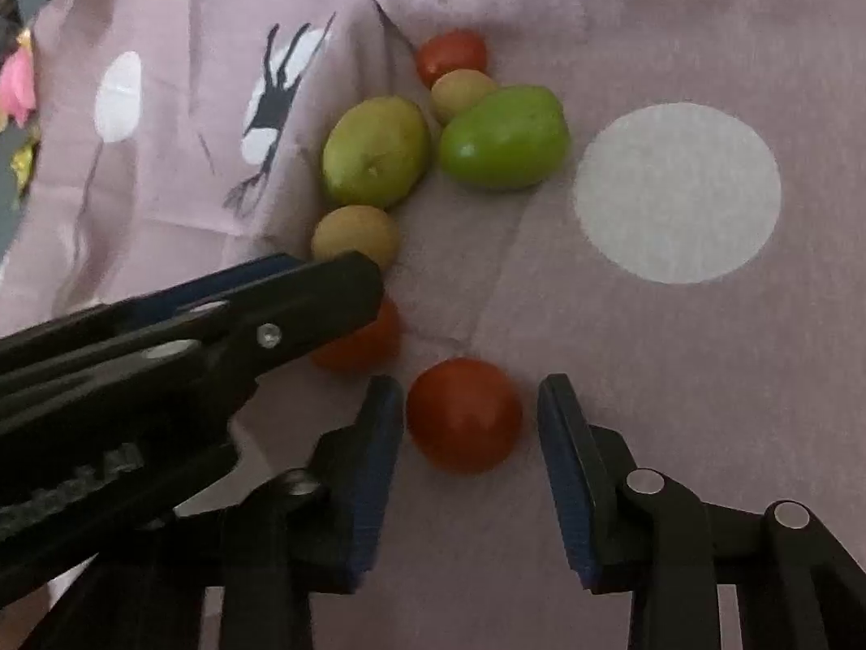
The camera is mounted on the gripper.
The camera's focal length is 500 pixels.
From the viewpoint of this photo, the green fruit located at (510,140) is 145 mm away.
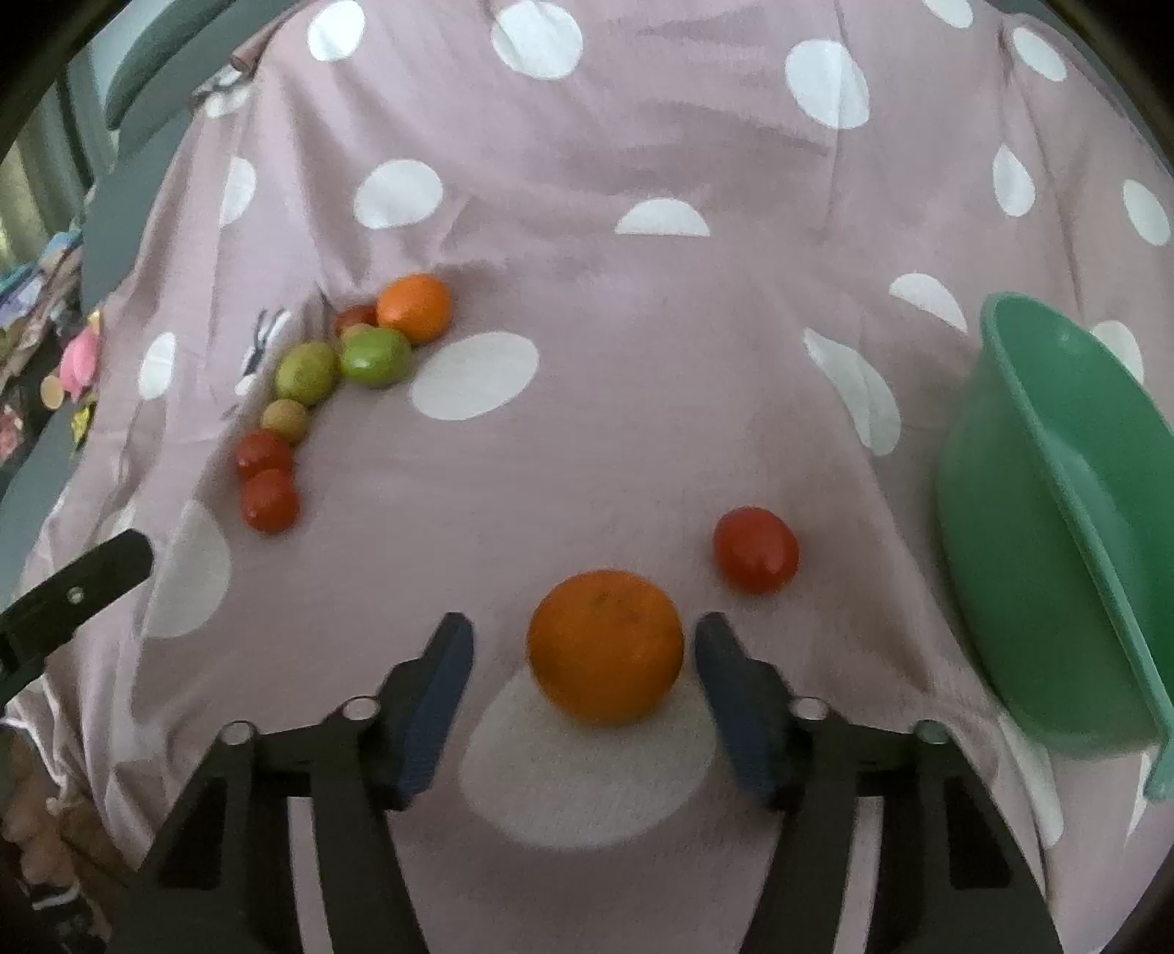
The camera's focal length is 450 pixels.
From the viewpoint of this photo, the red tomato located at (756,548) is 128 mm away.
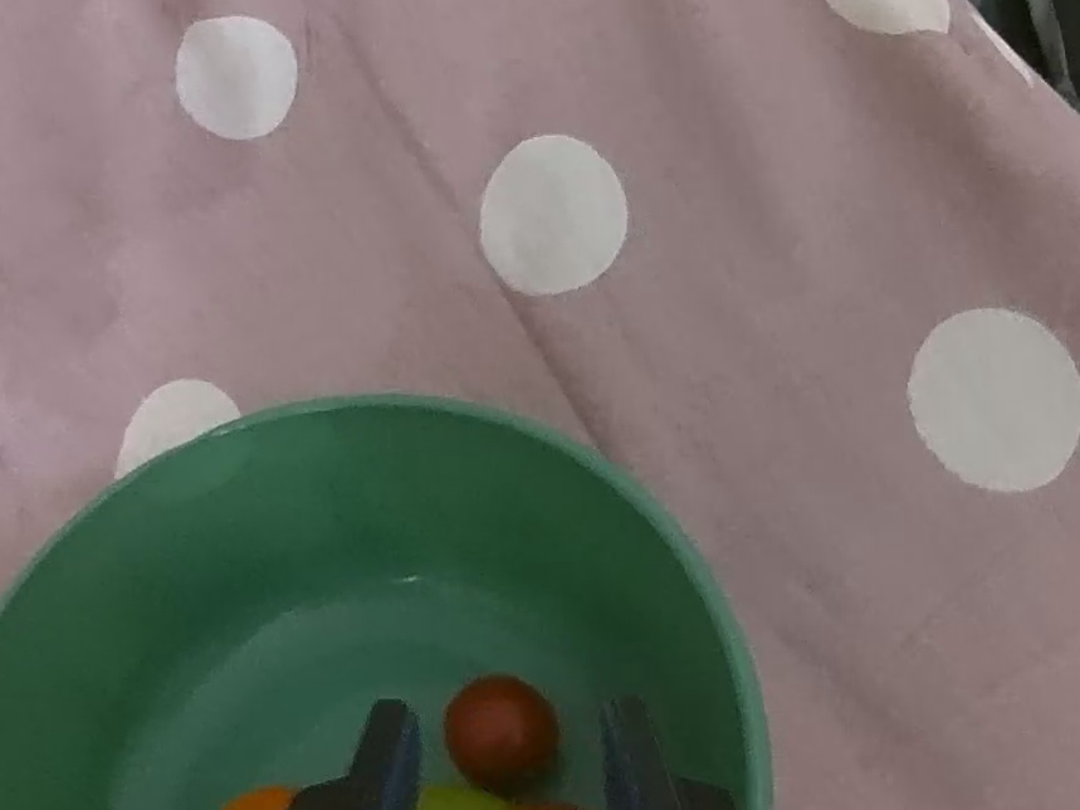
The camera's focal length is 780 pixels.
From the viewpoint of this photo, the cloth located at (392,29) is 301 mm away.
